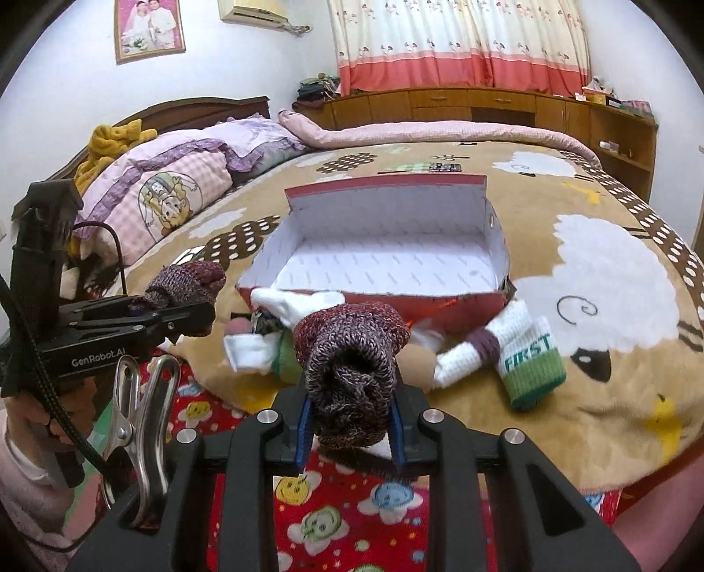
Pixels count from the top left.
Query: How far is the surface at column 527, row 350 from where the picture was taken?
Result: 166 millimeters
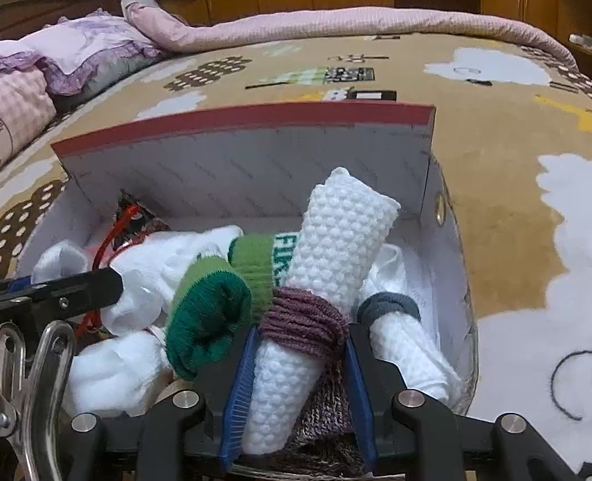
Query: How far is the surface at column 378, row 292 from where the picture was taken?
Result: 152 millimeters
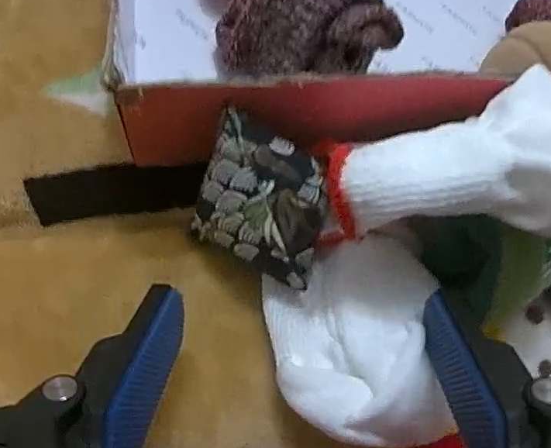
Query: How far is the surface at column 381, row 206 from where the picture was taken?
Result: 107 millimeters
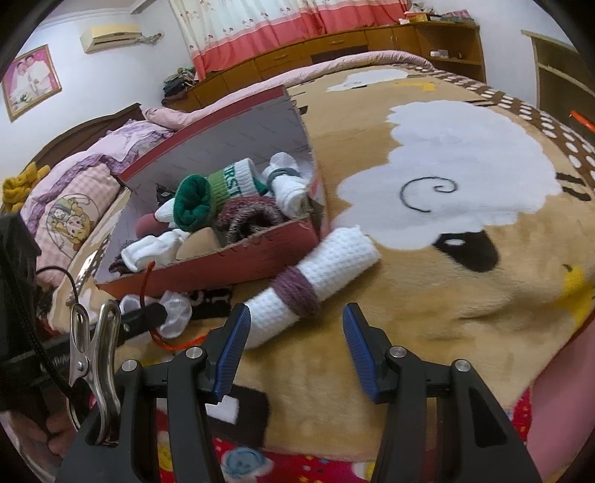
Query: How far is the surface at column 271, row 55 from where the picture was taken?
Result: 1640 millimeters
